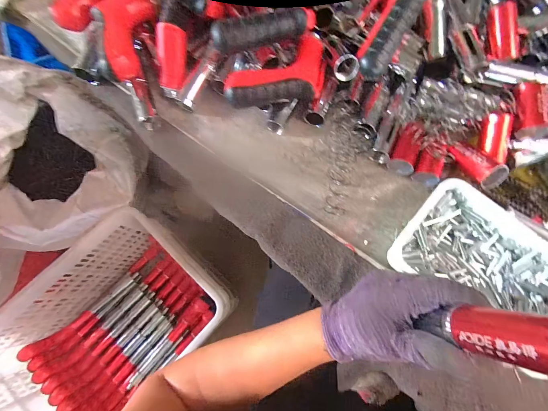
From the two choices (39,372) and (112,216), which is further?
(39,372)

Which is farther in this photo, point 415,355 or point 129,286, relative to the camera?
point 129,286

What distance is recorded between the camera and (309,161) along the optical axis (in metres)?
0.34

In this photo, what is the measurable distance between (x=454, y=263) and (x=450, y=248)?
0.67 inches

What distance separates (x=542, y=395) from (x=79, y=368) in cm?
99.7

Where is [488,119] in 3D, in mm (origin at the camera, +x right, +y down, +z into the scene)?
(260, -104, 316)

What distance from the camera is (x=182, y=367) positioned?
278 mm

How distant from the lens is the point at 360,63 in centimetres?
30.6

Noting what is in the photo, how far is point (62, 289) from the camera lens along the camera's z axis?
2.191 ft

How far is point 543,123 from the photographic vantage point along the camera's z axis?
0.991 feet

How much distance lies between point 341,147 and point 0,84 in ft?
1.95

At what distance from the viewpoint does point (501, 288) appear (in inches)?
11.23

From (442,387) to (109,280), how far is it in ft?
2.87

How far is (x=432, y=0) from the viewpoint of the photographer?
32.6cm

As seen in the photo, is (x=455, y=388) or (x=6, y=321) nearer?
(x=455, y=388)

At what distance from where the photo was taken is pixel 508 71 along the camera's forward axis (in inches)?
13.11

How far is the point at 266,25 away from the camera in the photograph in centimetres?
28.9

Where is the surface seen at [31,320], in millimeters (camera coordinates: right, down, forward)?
(-612, 291, 658)

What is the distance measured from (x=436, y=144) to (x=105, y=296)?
0.97m

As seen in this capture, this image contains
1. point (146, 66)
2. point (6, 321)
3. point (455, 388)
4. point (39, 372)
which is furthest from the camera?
point (39, 372)

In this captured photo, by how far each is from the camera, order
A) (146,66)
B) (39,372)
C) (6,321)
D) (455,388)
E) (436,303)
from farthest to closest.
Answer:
(39,372)
(6,321)
(146,66)
(455,388)
(436,303)

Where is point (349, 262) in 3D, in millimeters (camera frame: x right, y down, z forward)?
(89, 66, 305)

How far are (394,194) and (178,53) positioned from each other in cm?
32.2
